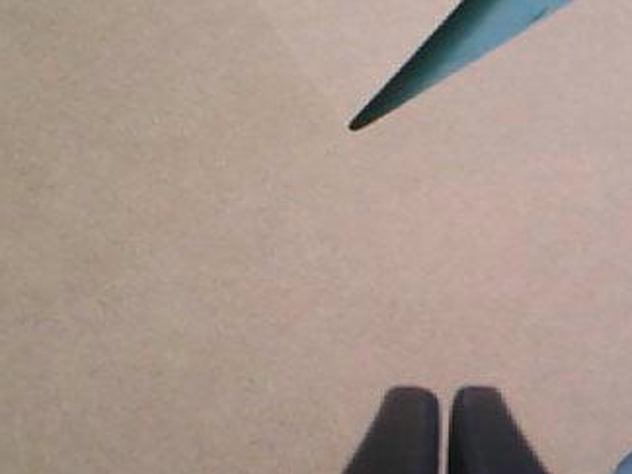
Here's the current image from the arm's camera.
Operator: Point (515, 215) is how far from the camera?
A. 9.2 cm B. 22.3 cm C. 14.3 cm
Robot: B.
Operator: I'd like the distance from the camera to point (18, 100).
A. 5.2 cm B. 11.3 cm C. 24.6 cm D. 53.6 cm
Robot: C.
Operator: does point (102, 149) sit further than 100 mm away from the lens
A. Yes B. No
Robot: A.
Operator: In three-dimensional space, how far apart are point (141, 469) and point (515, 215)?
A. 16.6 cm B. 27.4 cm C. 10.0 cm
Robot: C.
